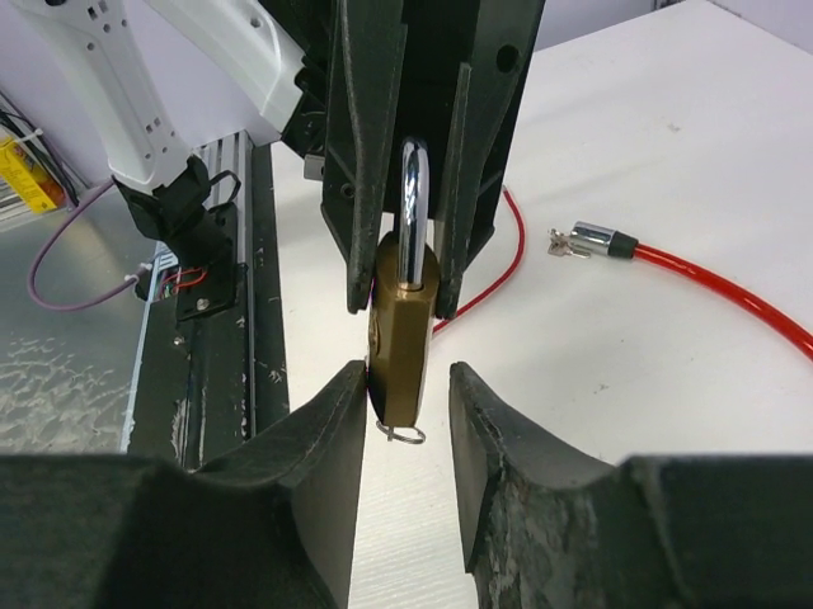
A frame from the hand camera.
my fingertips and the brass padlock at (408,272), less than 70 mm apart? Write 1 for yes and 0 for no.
1
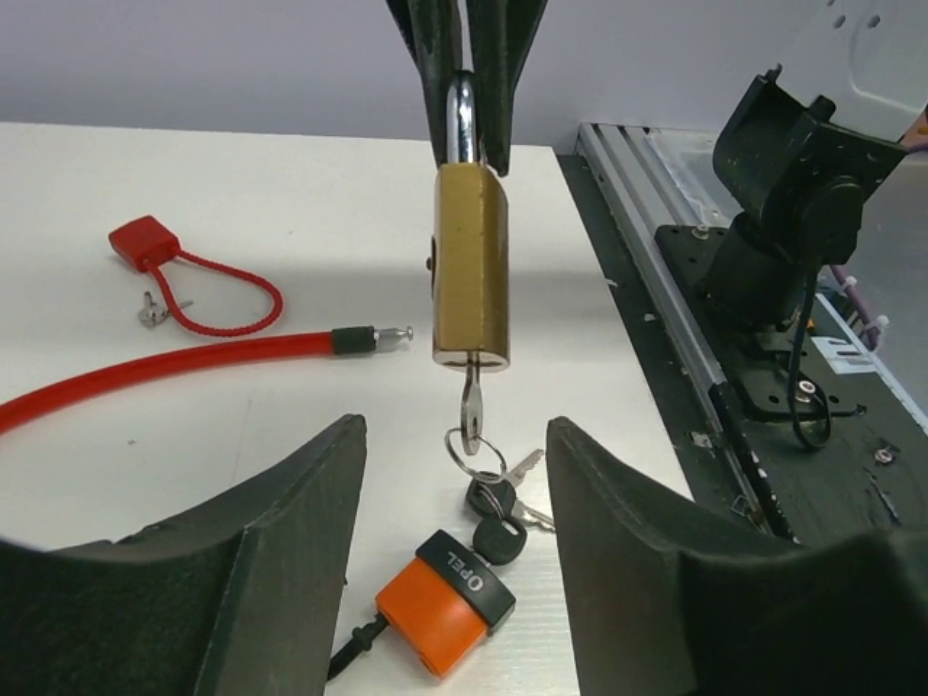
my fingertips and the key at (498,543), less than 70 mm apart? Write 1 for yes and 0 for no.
0
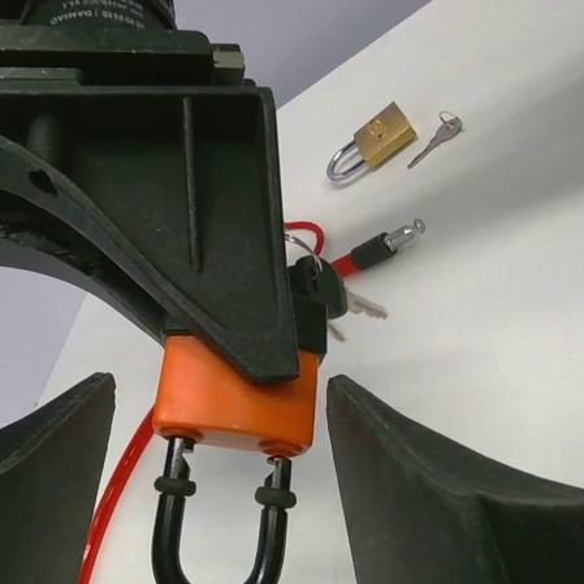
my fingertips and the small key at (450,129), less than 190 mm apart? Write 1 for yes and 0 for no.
0
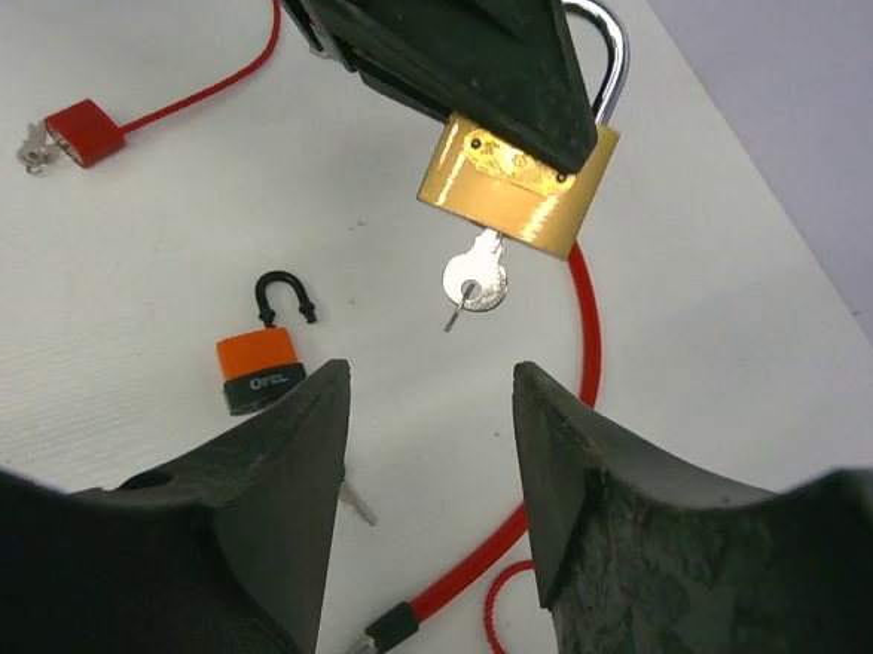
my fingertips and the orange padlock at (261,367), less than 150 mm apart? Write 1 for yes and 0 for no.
0
